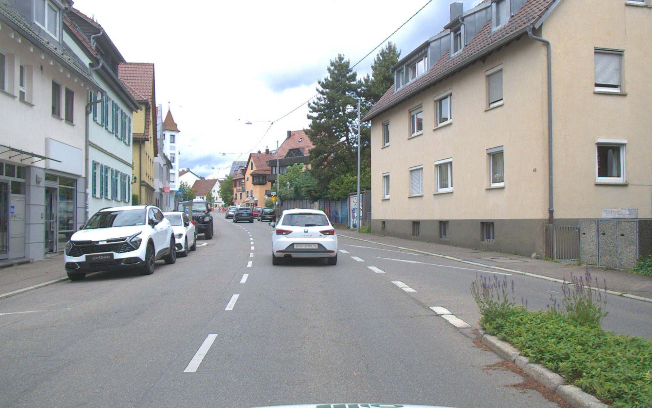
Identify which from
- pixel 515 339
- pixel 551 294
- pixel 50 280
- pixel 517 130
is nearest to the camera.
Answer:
pixel 515 339

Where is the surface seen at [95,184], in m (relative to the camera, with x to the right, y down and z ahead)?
(-9.55, -0.62, 22.18)

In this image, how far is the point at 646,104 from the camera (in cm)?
1837

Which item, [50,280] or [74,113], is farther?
[74,113]

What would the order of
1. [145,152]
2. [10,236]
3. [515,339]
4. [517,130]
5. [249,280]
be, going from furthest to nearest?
[145,152], [517,130], [10,236], [249,280], [515,339]

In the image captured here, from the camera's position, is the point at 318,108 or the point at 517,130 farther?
the point at 318,108

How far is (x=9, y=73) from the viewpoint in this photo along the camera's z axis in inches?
602

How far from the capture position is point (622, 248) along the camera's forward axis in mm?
14160

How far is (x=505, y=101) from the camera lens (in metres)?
19.5

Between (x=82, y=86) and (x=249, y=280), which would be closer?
(x=249, y=280)

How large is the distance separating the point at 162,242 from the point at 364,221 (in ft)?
73.6

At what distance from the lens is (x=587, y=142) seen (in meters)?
17.8

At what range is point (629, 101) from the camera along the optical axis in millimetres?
18182

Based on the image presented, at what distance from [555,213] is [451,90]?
8235 mm

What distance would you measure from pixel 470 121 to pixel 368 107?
743 inches

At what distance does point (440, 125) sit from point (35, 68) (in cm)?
1632

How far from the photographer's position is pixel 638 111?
1825cm

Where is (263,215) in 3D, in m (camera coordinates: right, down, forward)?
(-7.09, 1.51, 57.53)

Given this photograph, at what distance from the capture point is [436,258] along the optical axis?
726 inches

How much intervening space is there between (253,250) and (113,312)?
11.9 metres

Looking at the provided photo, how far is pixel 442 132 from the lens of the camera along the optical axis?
2444cm

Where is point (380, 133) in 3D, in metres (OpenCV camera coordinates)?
(2.89, -3.80, 32.41)

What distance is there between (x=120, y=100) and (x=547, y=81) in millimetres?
20146
